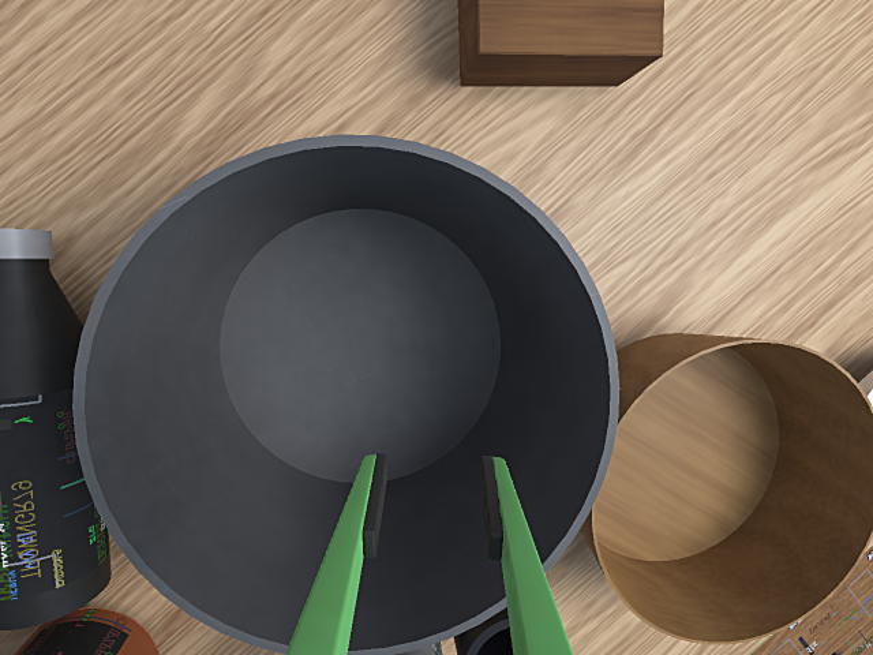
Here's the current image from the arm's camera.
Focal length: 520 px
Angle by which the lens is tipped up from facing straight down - 11 degrees
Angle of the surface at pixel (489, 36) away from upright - 90 degrees
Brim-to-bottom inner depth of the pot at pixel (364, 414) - 12cm
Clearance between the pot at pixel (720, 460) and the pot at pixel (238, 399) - 3cm
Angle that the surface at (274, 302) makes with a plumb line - 90 degrees
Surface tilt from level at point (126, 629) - 90 degrees
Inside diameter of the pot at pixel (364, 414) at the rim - 17cm
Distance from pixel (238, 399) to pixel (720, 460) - 30cm
